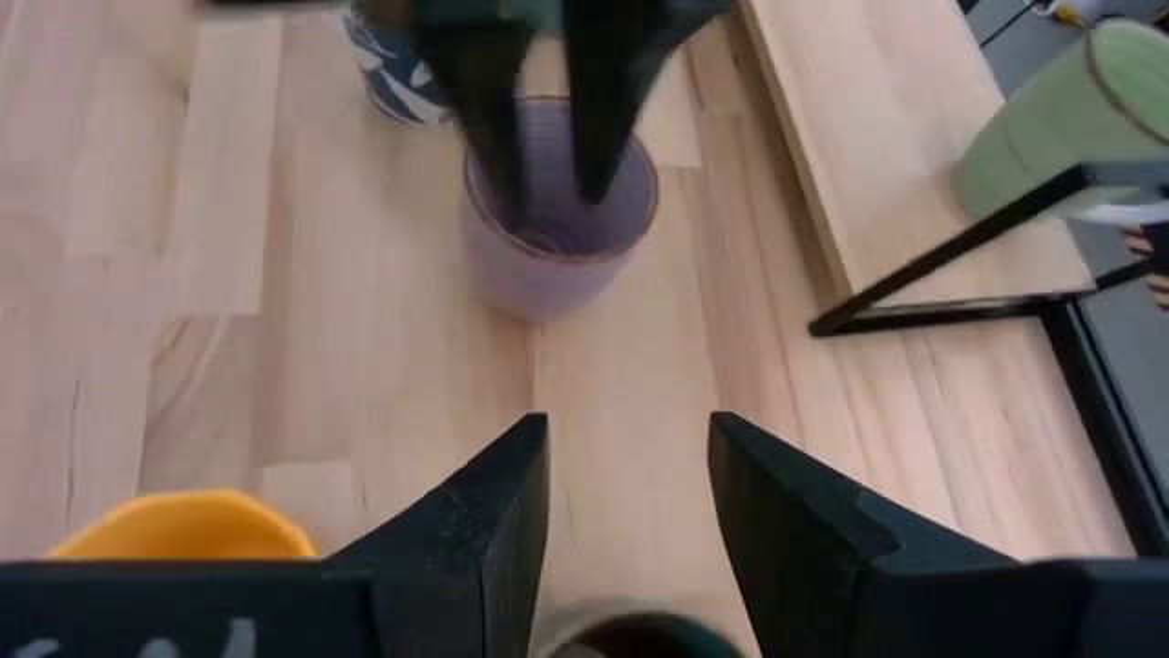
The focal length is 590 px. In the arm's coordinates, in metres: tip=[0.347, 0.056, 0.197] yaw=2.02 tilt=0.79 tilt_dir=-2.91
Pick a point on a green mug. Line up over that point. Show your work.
Green mug: at (1085, 116)
Going straight down, the gripper lands at: (512, 529)
Error right in the picture ≈ 0.274 m
Error up in the picture ≈ 0.199 m
Picture right, in the arm's axes = (cos(yaw), sin(yaw)) = (cos(2.02), sin(2.02)) = (-0.434, 0.901)
Picture up, in the arm's axes = (-sin(yaw), cos(yaw)) = (-0.901, -0.434)
Move = error right × picture right + error up × picture up = 0.274 × (-0.434, 0.901) + 0.199 × (-0.901, -0.434) = (-0.298, 0.161) m
New position = tip + move = (0.347, 0.056) + (-0.298, 0.161) = (0.049, 0.217) m
Length of the move = √((-0.298)² + 0.161²) = 0.339 m
Already lined up (within 0.02 m)? 0.339 ≥ 0.02, so no
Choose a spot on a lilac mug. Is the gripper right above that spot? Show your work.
Lilac mug: at (545, 262)
Going straight down, the gripper lands at: (512, 529)
Error right in the picture ≈ -0.003 m
Error up in the picture ≈ 0.098 m
Picture right, in the arm's axes = (cos(yaw), sin(yaw)) = (cos(2.02), sin(2.02)) = (-0.434, 0.901)
Picture up, in the arm's axes = (-sin(yaw), cos(yaw)) = (-0.901, -0.434)
Move = error right × picture right + error up × picture up = -0.003 × (-0.434, 0.901) + 0.098 × (-0.901, -0.434) = (-0.087, -0.045) m
New position = tip + move = (0.347, 0.056) + (-0.087, -0.045) = (0.260, 0.011) m
Length of the move = √((-0.087)² + (-0.045)²) = 0.098 m
Lined up (within 0.02 m)? 0.098 ≥ 0.02, so no
